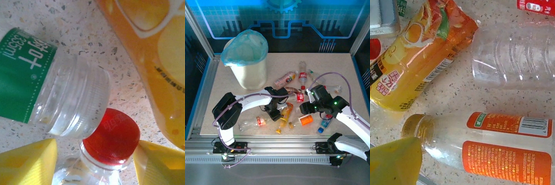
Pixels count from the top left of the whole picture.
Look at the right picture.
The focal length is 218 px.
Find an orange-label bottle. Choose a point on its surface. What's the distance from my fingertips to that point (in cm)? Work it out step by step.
Where the fingertips would meet: pixel (492, 147), depth ≈ 9.3 cm
Orange-label bottle: pixel (505, 150), depth ≈ 17.8 cm
Ahead = object depth - fingertip depth = 17.8 - 9.3 = 8.5 cm
Right of the fingertips ≈ 1.2 cm
Down from the fingertips ≈ 3.5 cm
Distance = √(ahead² + right² + down²) = √(8.5² + 1.2² + 3.5²) = 9.3 cm
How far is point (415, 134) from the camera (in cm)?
21.5
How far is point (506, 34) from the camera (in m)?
0.187
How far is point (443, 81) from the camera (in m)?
0.257
